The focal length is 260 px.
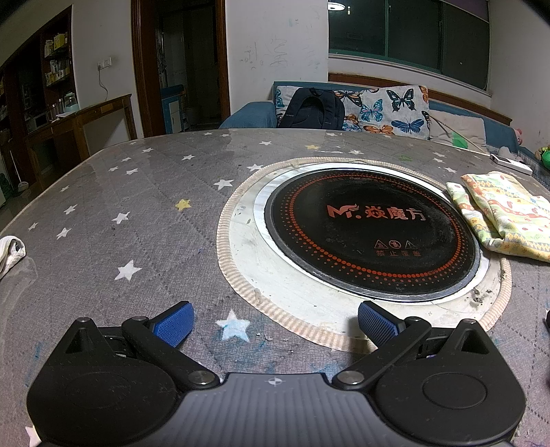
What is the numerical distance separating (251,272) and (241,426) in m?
0.147

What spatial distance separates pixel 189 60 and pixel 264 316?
424.3 centimetres

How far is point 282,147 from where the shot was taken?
1.335 feet

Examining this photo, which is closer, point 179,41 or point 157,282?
point 157,282

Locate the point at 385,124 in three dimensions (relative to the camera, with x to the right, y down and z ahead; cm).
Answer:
(76.4, -81.8, 152.6)

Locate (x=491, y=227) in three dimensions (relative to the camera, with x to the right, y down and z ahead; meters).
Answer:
(0.242, -0.018, 0.211)

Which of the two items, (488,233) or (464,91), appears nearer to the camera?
(488,233)

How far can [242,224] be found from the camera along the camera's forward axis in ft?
0.781

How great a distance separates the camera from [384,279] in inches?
7.10

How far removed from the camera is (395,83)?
5.532 ft

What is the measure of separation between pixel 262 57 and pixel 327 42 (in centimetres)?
51.0

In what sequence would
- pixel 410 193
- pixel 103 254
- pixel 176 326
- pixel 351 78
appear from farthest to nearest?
pixel 351 78 > pixel 410 193 > pixel 103 254 > pixel 176 326

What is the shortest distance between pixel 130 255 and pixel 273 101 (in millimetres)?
1759

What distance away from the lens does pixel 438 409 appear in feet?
0.137

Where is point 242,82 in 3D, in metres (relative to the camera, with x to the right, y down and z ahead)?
(-0.262, -1.254, 1.708)

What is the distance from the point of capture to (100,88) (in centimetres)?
167.1

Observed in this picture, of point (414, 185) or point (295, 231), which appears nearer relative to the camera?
point (295, 231)

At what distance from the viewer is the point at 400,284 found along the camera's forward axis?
17.5 centimetres

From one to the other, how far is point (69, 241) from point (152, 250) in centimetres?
12.7

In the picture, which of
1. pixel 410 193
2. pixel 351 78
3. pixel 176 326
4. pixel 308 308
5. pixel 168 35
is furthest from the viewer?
pixel 168 35

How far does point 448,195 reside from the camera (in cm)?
28.8

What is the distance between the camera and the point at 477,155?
1.504ft

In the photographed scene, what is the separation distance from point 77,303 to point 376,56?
9.449ft
